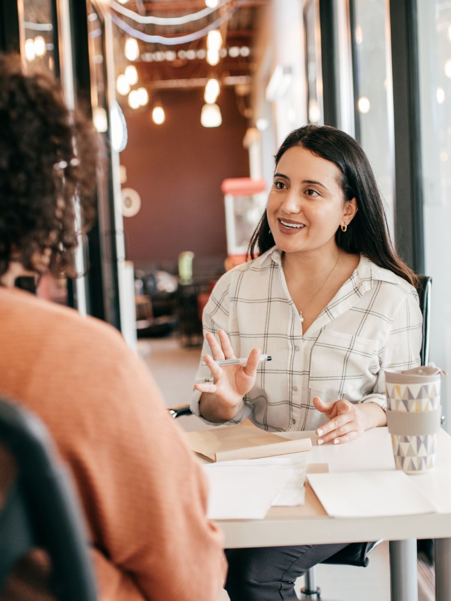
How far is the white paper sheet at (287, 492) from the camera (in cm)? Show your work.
Opposite edges: (213, 463), (308, 452)
Real size ≈ 17.2 cm
Apparent size = sqrt((308 - 213)^2 + (463 - 452)^2) = 96 px
Focal length ≈ 710 px
Depth = focal length * real size / apparent size = 710 * 17.2 / 96 = 127.2 cm
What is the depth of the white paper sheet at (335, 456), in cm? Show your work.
Opposite edges: (276, 433), (386, 427)
Real size ≈ 21.6 cm
Apparent size = sqrt((386 - 276)^2 + (433 - 427)^2) = 110 px
Depth = focal length * real size / apparent size = 710 * 21.6 / 110 = 139.4 cm
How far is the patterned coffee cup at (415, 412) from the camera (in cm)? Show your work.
Opposite edges: (415, 367), (417, 474)
Real size ≈ 18.9 cm
Apparent size = sqrt((417 - 415)^2 + (474 - 367)^2) = 107 px
Depth = focal length * real size / apparent size = 710 * 18.9 / 107 = 125.4 cm
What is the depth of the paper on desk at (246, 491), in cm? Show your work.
Opposite edges: (203, 472), (290, 472)
Real size ≈ 14.6 cm
Apparent size = 290 - 203 = 87 px
Depth = focal length * real size / apparent size = 710 * 14.6 / 87 = 119.1 cm
